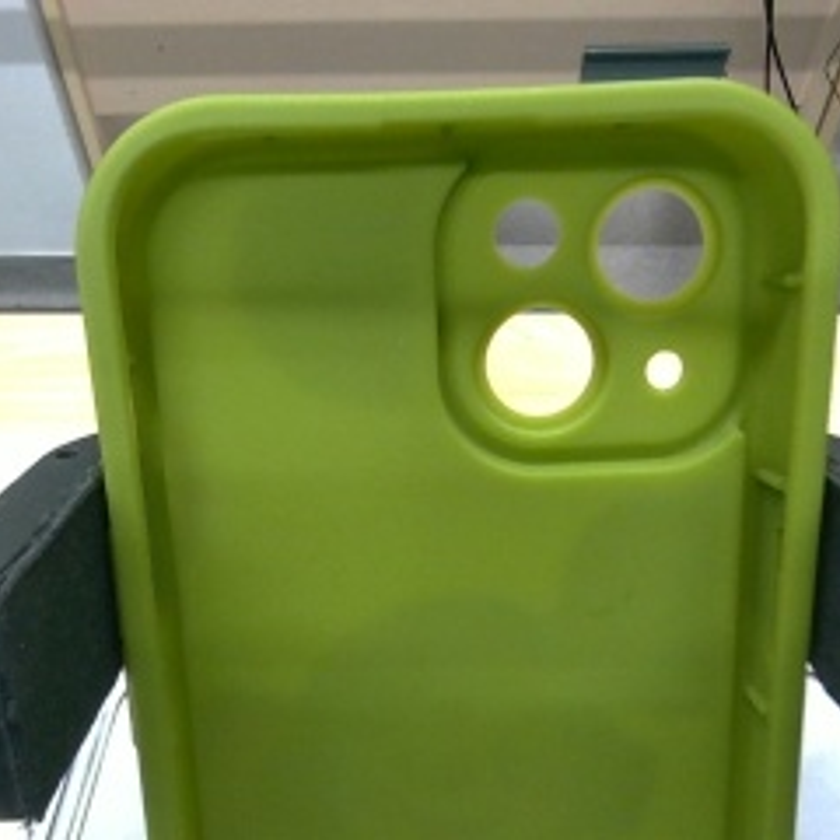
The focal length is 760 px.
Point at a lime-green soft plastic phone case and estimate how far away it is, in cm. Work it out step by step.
Location: (460, 509)
Edges: (103, 460), (824, 460)
Apparent span = 824 − 103 = 721 px
Physical span ≈ 7.4 cm
Depth = focal length × physical span / apparent span = 760 × 7.4 / 721 = 7.8 cm
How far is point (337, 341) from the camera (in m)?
0.082
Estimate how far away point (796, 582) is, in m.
0.079
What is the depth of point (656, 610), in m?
0.085
